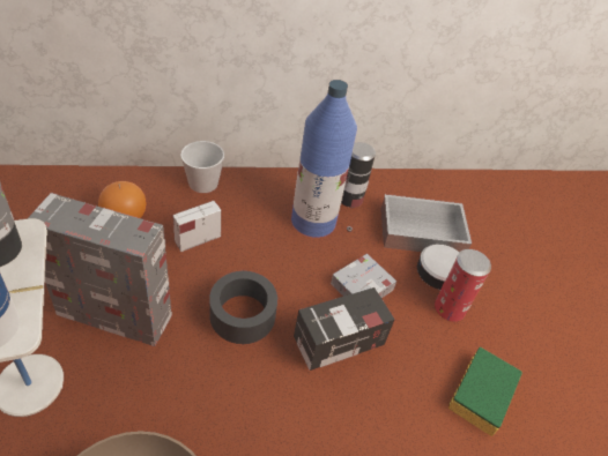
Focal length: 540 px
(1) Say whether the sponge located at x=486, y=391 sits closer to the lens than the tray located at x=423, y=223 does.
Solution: Yes.
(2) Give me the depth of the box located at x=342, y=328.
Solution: Approx. 80.9 cm.
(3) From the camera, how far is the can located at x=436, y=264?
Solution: Approx. 96.8 cm.
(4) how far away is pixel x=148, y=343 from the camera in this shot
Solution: Approx. 83.2 cm.
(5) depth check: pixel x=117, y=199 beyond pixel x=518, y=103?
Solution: No.
